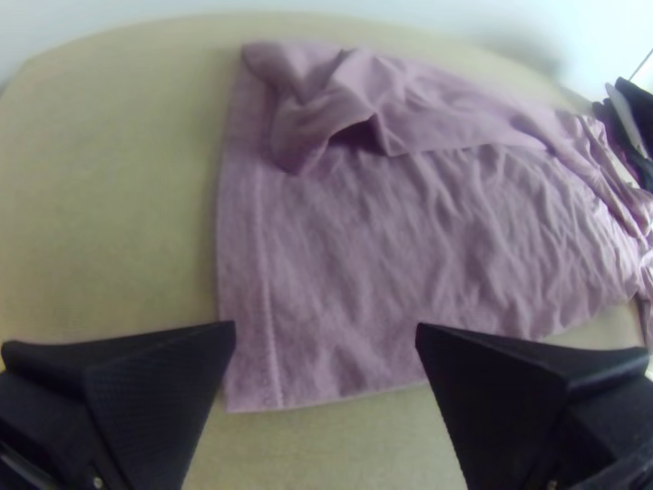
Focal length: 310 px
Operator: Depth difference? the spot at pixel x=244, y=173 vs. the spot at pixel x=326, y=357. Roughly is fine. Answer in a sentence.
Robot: The gap is 36 millimetres.
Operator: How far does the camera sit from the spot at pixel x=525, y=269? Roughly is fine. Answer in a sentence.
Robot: It's 190 millimetres away.
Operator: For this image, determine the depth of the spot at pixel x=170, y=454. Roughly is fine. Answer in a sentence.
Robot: I'd say 60 millimetres.
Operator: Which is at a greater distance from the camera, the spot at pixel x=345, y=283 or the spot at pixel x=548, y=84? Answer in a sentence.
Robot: The spot at pixel x=548, y=84, it's more distant.
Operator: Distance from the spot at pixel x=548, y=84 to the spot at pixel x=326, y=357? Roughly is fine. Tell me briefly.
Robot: roughly 617 millimetres
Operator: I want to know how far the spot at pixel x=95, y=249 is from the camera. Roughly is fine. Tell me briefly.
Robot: About 137 millimetres.
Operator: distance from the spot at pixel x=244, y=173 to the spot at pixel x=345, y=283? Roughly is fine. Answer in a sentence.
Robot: My estimate is 86 millimetres.
